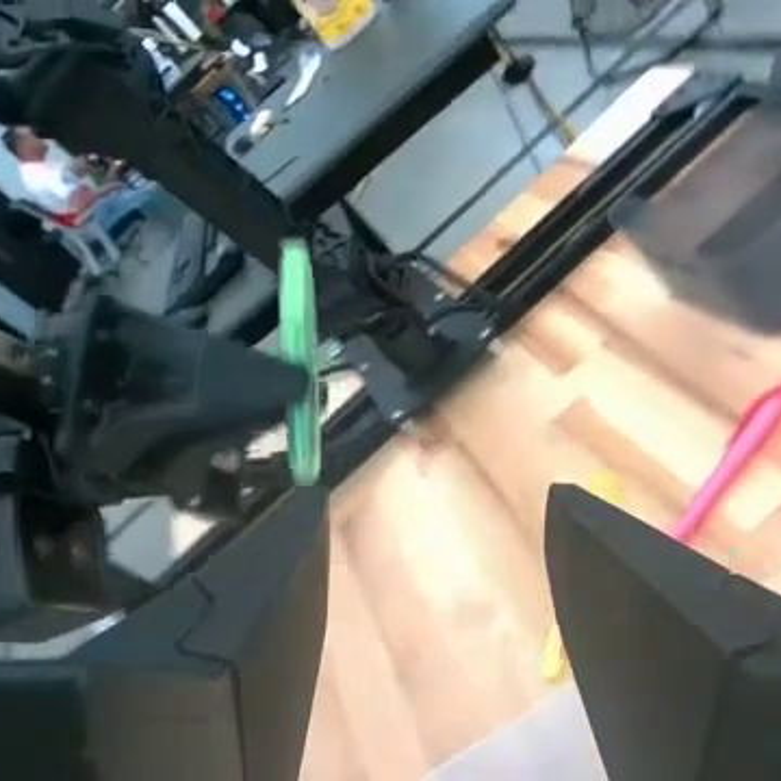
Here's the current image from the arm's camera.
- Along the horizontal axis, does the gripper sit right of the red marker @ [764, 413]?
- no
- Using the red marker @ [764, 413] as the anchor, which vertical direction in the image is the green marker @ [298, 270]? Answer up or down.
- up
- Which lateral side of the green marker @ [298, 270], as seen in the photo, are the fingertips on?
- right
- The green marker @ [298, 270] is the goal; which way does the red marker @ [764, 413] move relative to the camera: farther or closer?
- closer
